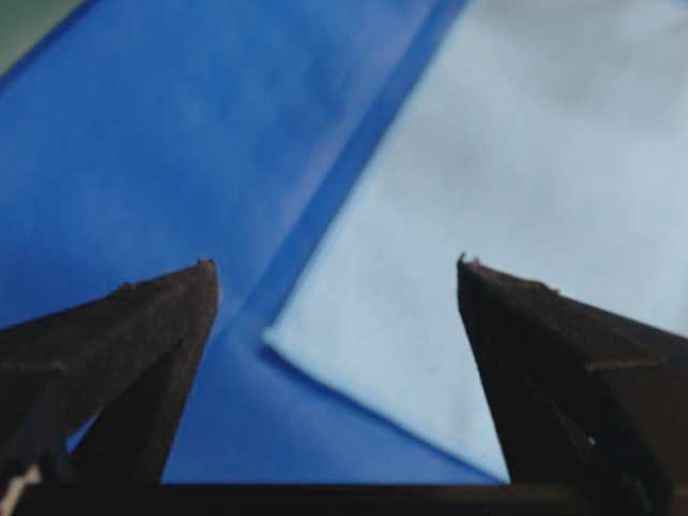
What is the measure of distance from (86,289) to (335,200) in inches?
4.49

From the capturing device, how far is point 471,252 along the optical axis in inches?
11.87

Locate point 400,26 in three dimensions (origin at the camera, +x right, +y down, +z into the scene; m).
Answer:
(0.036, -0.121, 0.364)

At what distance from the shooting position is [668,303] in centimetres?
29.2

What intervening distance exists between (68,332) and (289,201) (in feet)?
0.712

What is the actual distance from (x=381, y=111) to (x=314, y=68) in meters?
0.043

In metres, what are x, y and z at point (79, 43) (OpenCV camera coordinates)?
(-0.128, -0.107, 0.346)

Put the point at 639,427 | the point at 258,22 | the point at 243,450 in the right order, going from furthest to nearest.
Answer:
the point at 258,22 → the point at 243,450 → the point at 639,427

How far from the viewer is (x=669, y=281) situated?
0.297 meters

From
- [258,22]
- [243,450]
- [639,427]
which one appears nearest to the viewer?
[639,427]

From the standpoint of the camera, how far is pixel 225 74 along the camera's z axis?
342mm

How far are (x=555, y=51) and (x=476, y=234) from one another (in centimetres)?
12.1

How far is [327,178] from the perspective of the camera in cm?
31.6

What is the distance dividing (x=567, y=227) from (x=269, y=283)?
0.136m

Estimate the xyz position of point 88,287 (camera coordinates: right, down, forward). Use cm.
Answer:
(-10.1, 1.4, 28.4)

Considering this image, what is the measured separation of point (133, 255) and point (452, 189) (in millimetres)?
145

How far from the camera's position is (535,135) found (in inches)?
13.00

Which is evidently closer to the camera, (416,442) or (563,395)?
(563,395)

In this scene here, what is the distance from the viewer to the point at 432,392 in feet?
0.893

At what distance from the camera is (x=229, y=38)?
353 millimetres

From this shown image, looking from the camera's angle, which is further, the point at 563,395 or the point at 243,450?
the point at 243,450

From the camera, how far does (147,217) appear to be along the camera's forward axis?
301 mm

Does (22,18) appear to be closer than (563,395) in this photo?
No
